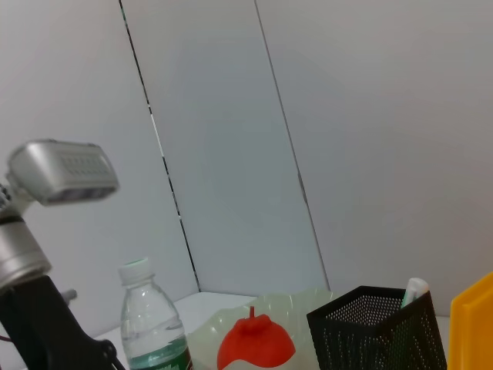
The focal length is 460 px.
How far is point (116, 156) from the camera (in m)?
0.964
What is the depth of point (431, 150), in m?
0.547
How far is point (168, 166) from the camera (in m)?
1.020
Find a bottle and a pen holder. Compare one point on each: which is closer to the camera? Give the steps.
Bottle: at (152, 333), depth ≈ 44.3 cm
Pen holder: at (362, 331), depth ≈ 33.7 cm
Depths: 33.7 < 44.3
Answer: pen holder
